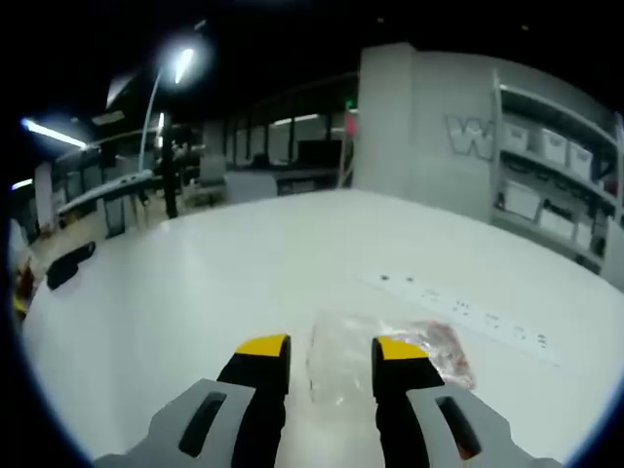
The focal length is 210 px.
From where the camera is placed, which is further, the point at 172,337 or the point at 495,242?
the point at 495,242

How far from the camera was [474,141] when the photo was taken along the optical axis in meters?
1.661

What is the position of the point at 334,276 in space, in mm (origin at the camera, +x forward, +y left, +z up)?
(254, -11, -43)

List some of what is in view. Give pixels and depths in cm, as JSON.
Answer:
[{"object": "bag", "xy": [348, 353], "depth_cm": 14.7}, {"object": "white table", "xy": [205, 283], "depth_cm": 21.3}]

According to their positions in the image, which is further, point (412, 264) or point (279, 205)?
point (279, 205)

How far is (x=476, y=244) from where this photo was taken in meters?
0.394

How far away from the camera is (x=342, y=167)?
8.007 feet

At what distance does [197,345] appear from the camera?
132 mm

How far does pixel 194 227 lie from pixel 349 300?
0.366 metres

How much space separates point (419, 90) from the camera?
5.961 feet

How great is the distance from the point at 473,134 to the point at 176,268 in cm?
264.6

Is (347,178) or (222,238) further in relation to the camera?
(347,178)

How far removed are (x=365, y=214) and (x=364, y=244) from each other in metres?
0.201

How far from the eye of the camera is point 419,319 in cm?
18.4

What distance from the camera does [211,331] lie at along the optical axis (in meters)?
0.151

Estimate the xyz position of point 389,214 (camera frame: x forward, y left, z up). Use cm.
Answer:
(57.2, -18.4, 8.1)

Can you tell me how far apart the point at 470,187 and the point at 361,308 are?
3.309 feet

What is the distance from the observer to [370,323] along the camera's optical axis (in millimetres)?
180
